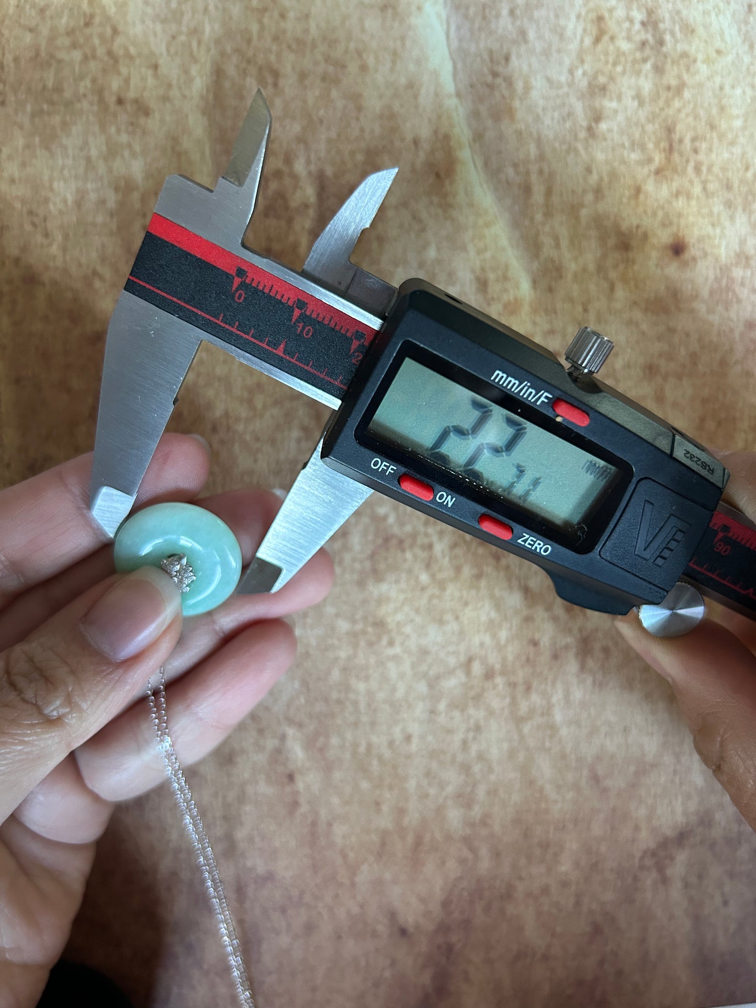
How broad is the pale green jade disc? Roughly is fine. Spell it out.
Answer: Two centimetres.
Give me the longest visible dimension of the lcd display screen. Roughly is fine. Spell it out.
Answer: Four centimetres.
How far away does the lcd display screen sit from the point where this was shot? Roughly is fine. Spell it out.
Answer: Thirteen centimetres.
